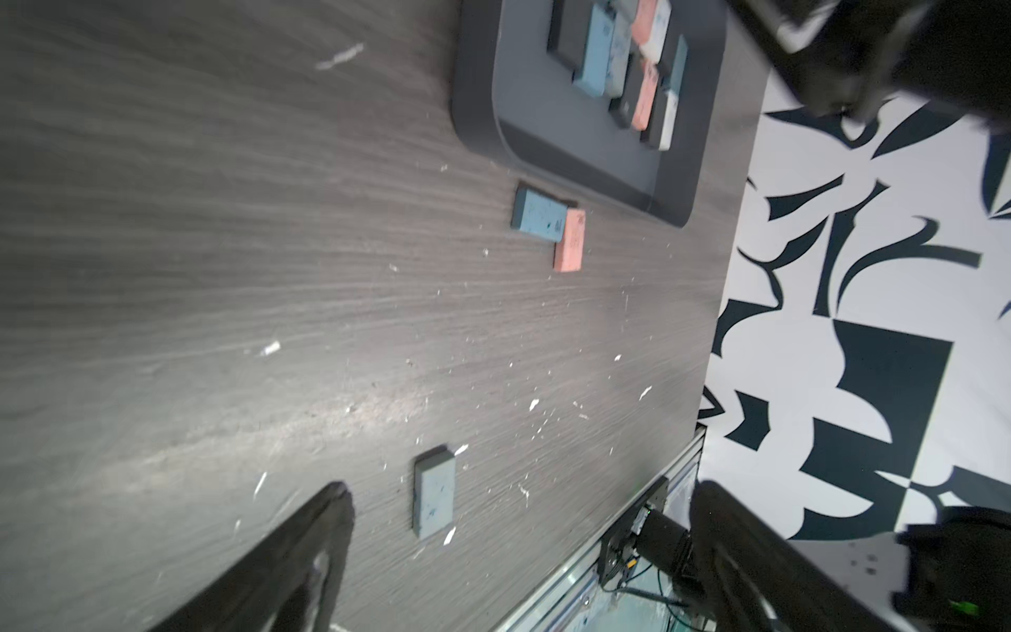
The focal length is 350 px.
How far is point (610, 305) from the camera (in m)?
0.355
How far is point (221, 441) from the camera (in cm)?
14.2
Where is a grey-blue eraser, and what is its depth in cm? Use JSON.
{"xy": [433, 468], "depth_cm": 21.4}
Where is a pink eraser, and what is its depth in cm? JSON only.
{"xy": [570, 246], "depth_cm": 27.1}
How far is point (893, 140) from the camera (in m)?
0.543
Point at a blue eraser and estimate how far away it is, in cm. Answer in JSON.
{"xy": [538, 214], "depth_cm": 23.8}
